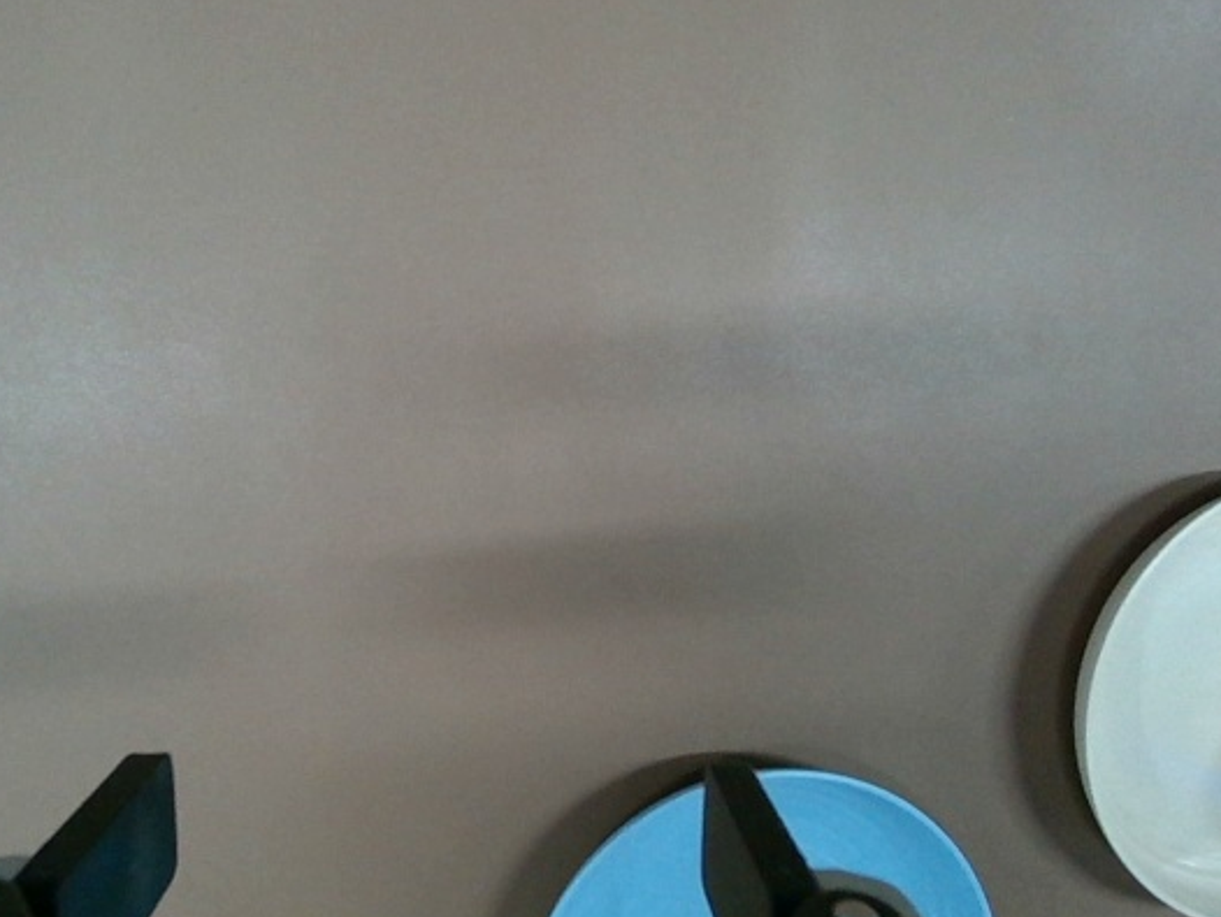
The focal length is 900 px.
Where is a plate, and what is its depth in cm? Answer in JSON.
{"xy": [1152, 723], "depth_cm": 38.2}
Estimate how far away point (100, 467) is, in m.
0.332
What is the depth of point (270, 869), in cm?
35.4
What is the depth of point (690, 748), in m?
0.368
